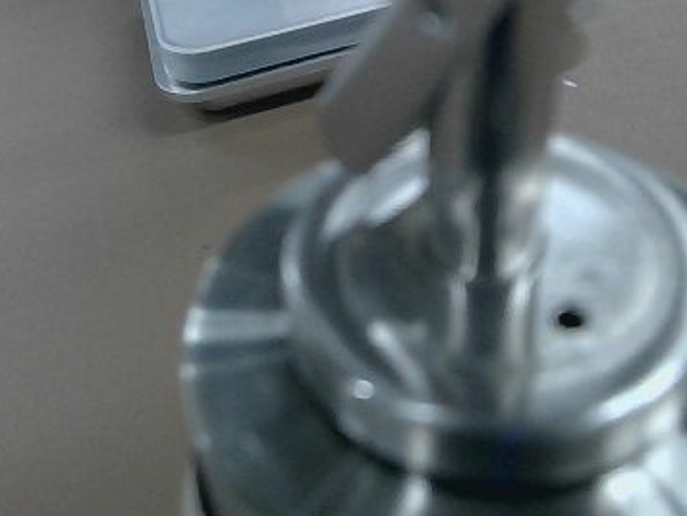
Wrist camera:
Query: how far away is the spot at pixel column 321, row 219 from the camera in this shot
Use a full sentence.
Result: From where the picture was taken, the spot at pixel column 321, row 219 is about 122mm away.
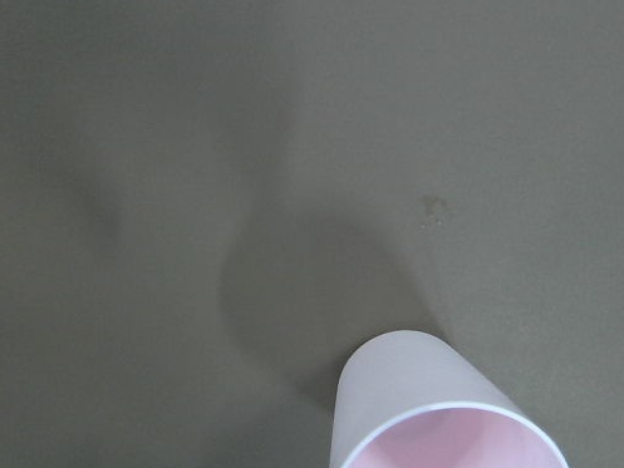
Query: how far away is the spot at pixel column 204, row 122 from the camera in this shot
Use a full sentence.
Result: From where the picture was taken, the spot at pixel column 204, row 122 is about 230mm away.
